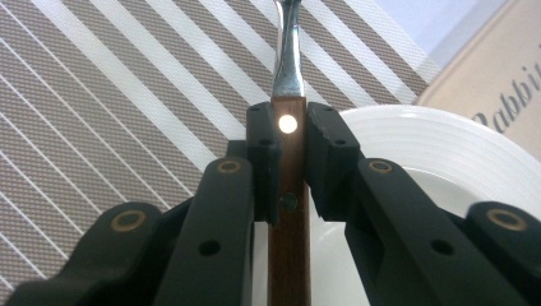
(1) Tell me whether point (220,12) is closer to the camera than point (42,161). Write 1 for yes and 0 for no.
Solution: 0
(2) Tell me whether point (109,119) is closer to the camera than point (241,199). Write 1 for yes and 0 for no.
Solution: 0
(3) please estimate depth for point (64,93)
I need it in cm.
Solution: 14.3 centimeters
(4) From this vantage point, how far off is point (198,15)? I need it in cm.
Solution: 15.9 centimeters
